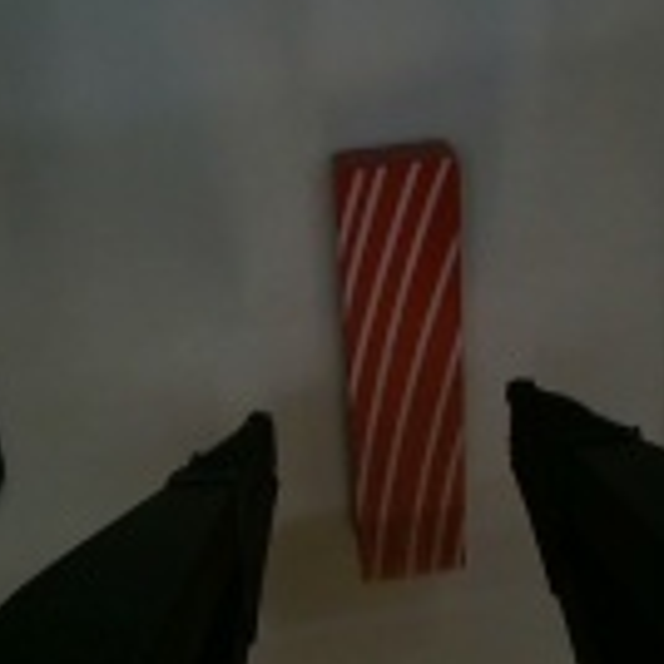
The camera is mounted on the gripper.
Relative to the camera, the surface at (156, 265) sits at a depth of 0.18 meters.
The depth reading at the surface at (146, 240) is 0.17 meters.
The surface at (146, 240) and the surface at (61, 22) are 0.04 meters apart.
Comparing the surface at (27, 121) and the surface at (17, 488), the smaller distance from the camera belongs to the surface at (27, 121).
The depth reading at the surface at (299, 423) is 0.19 meters.
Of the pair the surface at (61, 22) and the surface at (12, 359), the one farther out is the surface at (12, 359).
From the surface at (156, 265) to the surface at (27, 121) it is 0.03 meters.
